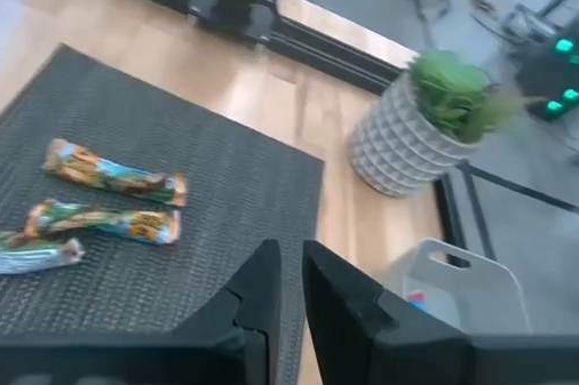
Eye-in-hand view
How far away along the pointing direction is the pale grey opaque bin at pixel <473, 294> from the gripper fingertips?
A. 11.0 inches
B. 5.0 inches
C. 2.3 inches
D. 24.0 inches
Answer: A
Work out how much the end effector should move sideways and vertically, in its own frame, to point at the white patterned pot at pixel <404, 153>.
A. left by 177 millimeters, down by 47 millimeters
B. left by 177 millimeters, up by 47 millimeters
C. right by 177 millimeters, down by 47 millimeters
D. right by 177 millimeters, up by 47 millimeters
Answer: C
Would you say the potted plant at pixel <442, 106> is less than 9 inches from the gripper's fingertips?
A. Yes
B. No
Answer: B
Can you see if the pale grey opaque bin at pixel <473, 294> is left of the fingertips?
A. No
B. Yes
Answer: A
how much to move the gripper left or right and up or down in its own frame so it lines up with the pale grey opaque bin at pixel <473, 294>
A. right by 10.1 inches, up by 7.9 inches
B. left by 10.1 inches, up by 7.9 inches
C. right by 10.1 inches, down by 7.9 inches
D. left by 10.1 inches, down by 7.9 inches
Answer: C
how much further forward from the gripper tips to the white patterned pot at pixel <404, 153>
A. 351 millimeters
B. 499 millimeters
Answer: A
